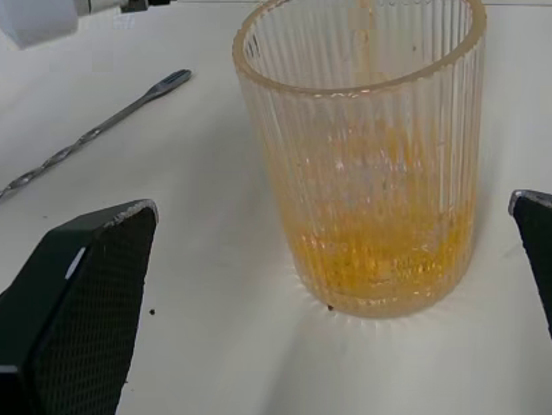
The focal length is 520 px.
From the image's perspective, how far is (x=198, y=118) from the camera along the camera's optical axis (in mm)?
282

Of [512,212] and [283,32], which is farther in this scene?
[283,32]

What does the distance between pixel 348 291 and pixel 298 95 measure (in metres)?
0.076

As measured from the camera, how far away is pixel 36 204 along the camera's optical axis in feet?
0.848

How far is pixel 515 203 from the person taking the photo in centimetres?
9.9

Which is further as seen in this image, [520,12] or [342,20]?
[520,12]

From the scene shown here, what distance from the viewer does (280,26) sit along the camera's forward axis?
162 millimetres

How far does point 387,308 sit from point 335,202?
0.168ft

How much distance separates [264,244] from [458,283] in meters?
0.075

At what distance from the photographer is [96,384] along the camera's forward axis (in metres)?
0.074

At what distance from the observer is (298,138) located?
0.438 feet

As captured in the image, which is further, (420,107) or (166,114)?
(166,114)

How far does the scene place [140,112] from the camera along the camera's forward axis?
11.75 inches

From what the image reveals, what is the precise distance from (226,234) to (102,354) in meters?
0.145

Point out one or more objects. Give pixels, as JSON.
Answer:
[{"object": "glass", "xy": [362, 139]}]

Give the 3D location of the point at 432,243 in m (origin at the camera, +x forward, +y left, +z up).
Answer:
(0.161, -0.048, -0.011)

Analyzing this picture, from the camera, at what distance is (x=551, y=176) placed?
8.00 inches

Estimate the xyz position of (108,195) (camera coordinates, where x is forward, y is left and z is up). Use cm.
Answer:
(25.2, 8.0, 0.6)
